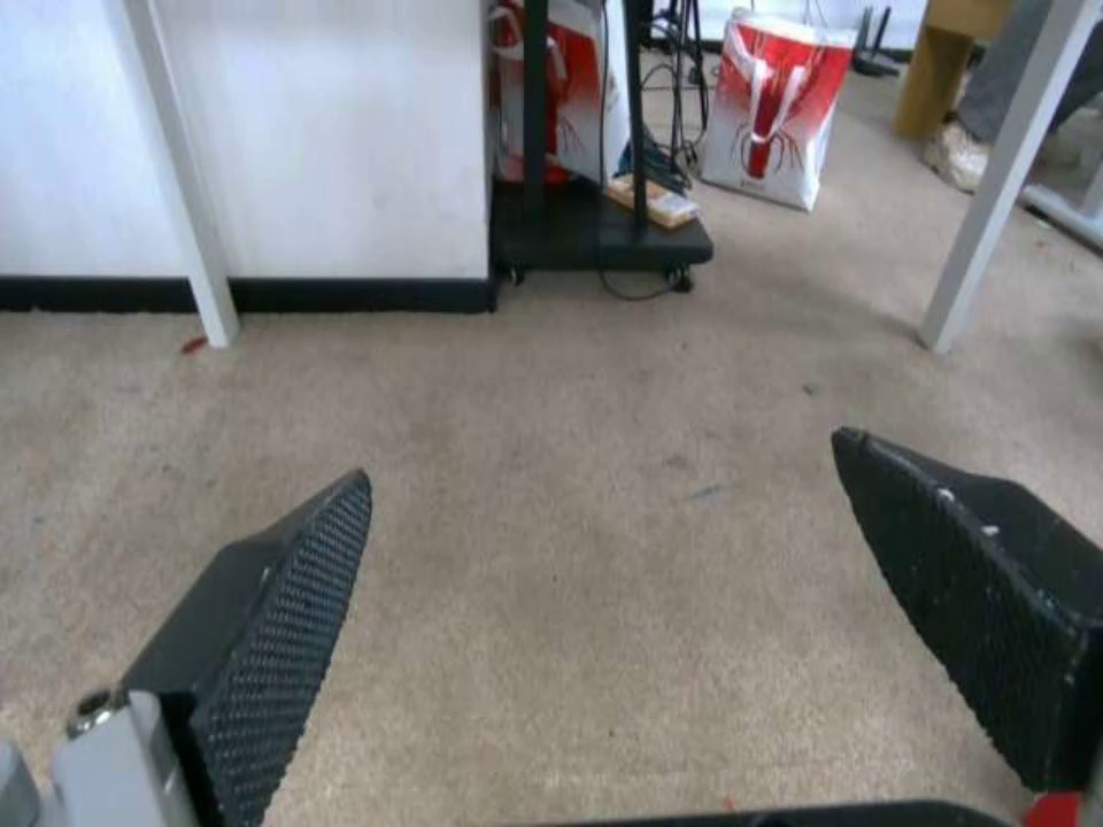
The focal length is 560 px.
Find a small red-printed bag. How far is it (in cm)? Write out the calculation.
Location: (776, 108)
Opposite edges: (711, 96), (831, 122)
Span in the image = sqrt((831 - 711)^2 + (122 - 96)^2) = 123 px
Real span ≈ 28.3 cm
Distance = focal length * real span / span in the image = 560 * 28.3 / 123 = 128.8 cm
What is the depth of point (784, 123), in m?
1.304
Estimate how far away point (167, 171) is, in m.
0.741
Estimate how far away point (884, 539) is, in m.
0.104
